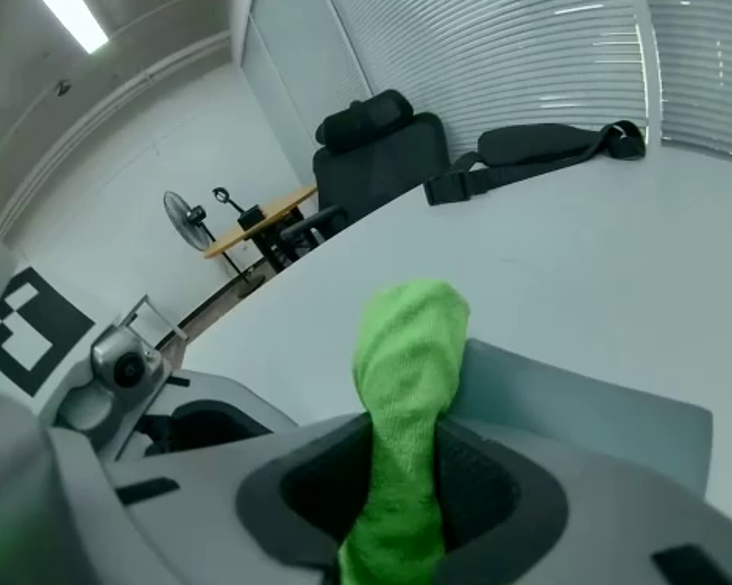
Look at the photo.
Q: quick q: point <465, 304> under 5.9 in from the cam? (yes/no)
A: Yes.
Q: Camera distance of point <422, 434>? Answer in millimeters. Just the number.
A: 86
